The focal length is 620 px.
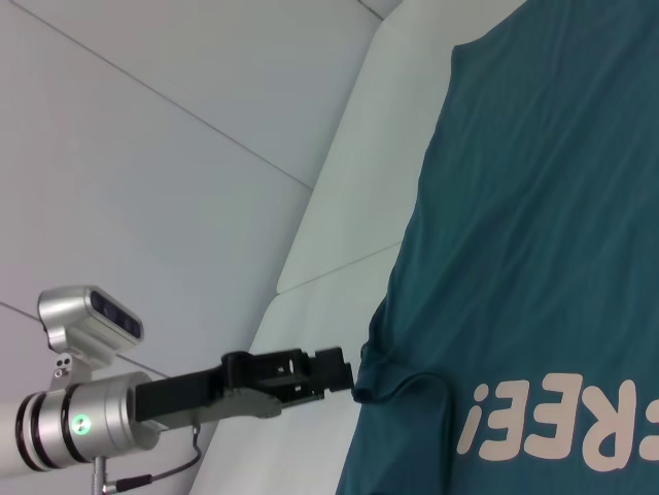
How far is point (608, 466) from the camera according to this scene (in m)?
0.336

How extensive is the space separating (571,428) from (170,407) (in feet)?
0.884

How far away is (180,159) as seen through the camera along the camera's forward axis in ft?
3.178

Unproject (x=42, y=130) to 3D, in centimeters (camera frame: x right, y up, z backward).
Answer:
(-40.9, 16.7, -87.9)

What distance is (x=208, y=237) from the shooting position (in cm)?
96.8

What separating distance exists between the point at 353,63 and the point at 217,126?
30.8 centimetres

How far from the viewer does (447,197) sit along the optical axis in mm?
635

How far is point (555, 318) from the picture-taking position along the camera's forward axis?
42.2 cm

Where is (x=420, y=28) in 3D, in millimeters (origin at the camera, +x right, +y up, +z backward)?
(133, 349, -986)

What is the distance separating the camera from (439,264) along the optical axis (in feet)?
1.907

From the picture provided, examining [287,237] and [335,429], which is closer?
[335,429]

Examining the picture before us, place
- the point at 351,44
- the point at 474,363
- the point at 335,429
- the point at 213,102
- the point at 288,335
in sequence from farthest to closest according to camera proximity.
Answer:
the point at 351,44 > the point at 213,102 > the point at 288,335 > the point at 335,429 > the point at 474,363

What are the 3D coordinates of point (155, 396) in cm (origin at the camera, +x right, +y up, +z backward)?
(-13.0, -10.6, -45.6)

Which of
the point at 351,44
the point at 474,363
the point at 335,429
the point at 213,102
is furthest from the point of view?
the point at 351,44

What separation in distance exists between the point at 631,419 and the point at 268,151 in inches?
31.54

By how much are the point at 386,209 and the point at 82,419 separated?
0.426m

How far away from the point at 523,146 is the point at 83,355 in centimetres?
41.3

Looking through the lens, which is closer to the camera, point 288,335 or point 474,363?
point 474,363

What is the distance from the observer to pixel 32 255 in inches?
33.36

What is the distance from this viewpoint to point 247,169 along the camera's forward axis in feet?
3.348

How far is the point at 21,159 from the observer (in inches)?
33.87

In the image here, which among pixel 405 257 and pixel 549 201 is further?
pixel 405 257

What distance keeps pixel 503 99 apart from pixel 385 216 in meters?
0.191
